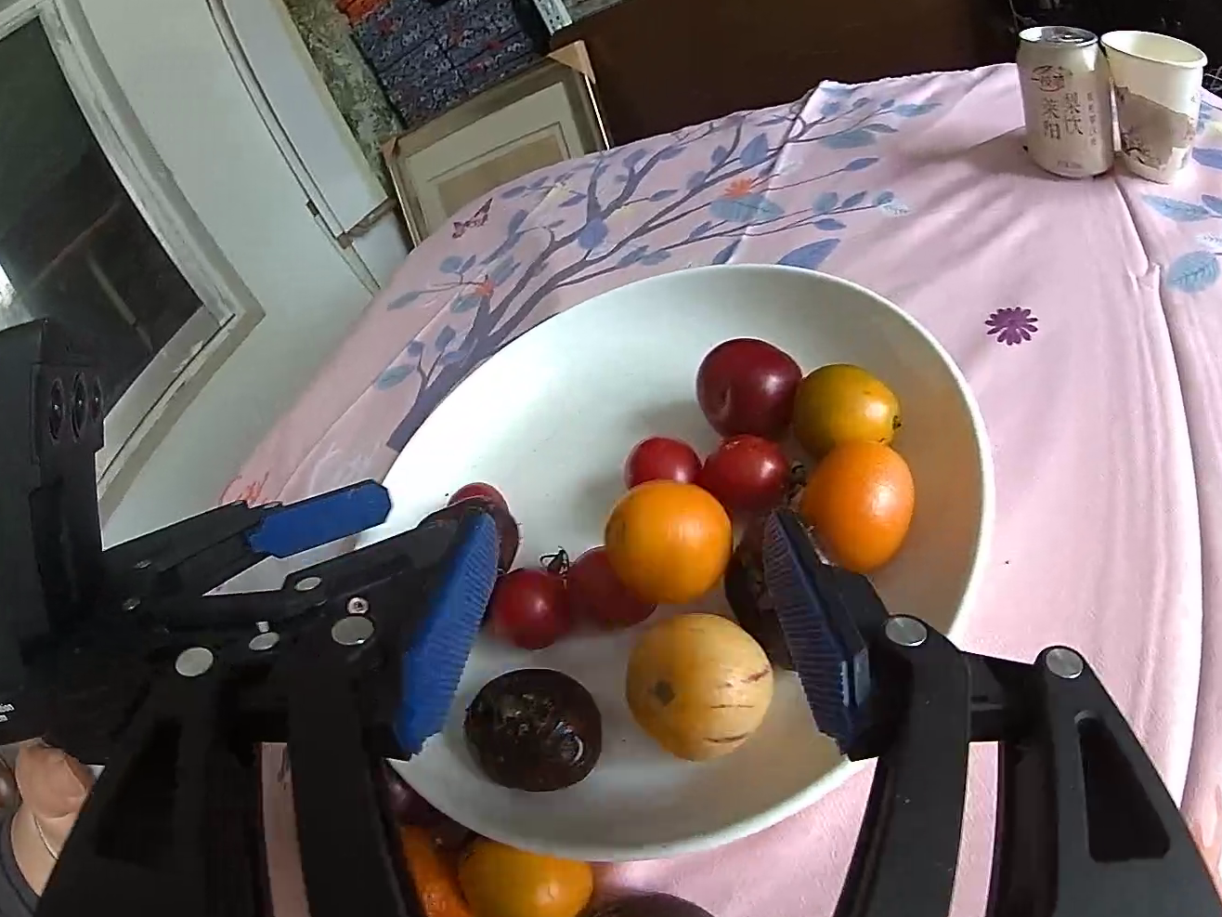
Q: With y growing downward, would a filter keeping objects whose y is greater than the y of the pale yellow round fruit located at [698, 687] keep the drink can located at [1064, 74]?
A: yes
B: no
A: B
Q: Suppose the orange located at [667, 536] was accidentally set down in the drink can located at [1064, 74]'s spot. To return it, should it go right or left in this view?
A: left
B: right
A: A
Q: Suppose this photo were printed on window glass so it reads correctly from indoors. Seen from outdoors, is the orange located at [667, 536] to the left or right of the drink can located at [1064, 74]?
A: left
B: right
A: B
